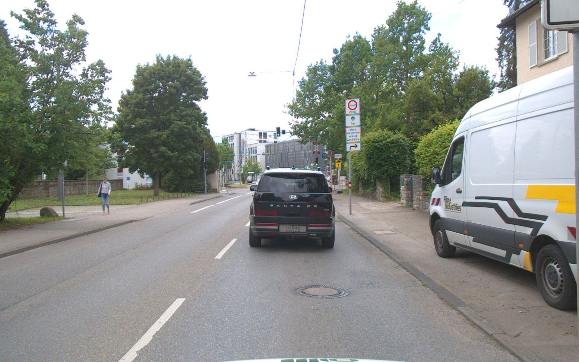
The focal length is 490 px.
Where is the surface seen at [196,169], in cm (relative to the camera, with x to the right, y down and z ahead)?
(-1065, -85, 5287)

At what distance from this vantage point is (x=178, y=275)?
24.7 ft

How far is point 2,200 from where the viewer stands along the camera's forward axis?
14.8m

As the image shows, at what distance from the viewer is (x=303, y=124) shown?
45490mm

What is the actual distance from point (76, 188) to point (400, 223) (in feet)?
116

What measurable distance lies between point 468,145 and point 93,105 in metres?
13.3

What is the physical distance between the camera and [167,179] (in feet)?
176

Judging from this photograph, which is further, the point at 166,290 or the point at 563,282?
the point at 166,290

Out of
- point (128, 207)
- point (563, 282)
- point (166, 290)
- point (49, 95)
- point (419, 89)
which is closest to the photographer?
point (563, 282)

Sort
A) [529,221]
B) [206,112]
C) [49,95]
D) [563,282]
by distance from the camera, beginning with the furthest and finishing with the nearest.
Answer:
[206,112]
[49,95]
[529,221]
[563,282]

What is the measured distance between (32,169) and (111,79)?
14.3 ft

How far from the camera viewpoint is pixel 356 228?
14625mm

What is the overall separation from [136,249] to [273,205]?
3442mm

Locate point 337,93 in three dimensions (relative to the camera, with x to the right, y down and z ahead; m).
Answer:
(4.10, -7.74, 46.46)

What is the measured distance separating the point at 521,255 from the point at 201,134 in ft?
120

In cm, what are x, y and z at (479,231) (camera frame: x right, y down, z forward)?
(278, 76, 731)

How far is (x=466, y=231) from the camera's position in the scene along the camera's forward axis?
783 centimetres

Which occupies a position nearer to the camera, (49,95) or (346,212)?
(49,95)

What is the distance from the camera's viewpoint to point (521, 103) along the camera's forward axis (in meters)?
6.25

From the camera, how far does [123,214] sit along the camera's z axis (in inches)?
951

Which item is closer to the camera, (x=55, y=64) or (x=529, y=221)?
(x=529, y=221)

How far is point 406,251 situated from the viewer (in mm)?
9819

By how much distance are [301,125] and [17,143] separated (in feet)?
106
